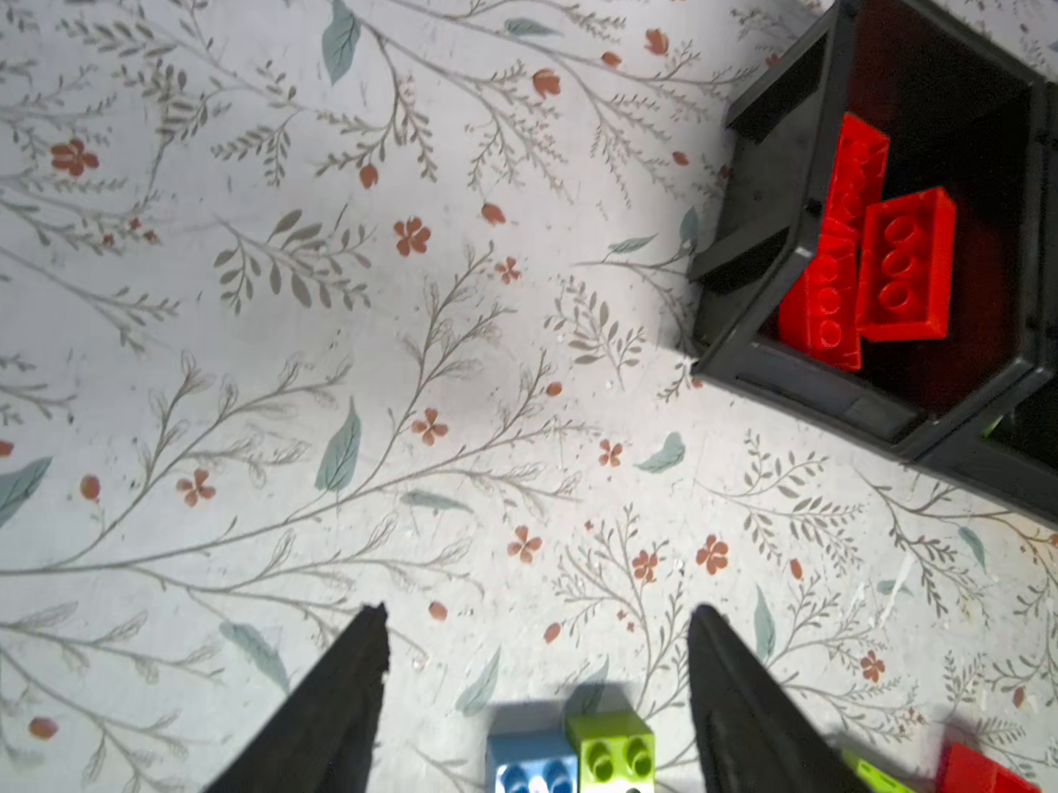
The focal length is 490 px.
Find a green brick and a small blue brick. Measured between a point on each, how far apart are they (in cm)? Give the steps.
Green brick: at (614, 740), depth ≈ 19.0 cm
Small blue brick: at (531, 764), depth ≈ 18.0 cm
Difference across the image ≈ 3.2 cm
Depth difference = 19.0 - 18.0 = 1.0 cm
Straight-line distance = √(difference across the image² + depth difference²) = √(3.2² + 1.0²) = 3.4 cm
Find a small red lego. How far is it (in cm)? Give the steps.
Pixel: (907, 250)
Opposite edges: (900, 340), (910, 195)
Size in pixels = √((910 - 900)² + (340 - 195)²) = 145 px
Actual size ≈ 6.8 cm
Depth = focal length · actual size / size in pixels = 490 · 6.8 / 145 = 23.0 cm
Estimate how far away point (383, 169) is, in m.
0.220
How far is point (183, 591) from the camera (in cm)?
17.6
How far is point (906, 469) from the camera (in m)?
0.274
